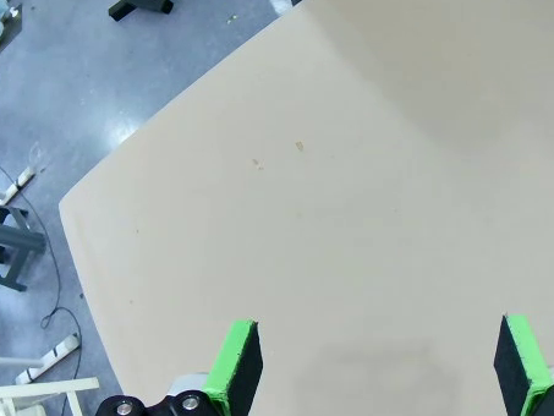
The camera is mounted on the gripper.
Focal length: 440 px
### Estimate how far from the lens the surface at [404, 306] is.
42.8 cm.

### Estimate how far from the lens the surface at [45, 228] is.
193.5 cm.

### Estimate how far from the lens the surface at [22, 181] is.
207.1 cm.

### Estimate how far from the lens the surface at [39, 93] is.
223.7 cm.

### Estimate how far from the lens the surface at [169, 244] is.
55.5 cm.

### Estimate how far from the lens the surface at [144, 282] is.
55.8 cm.

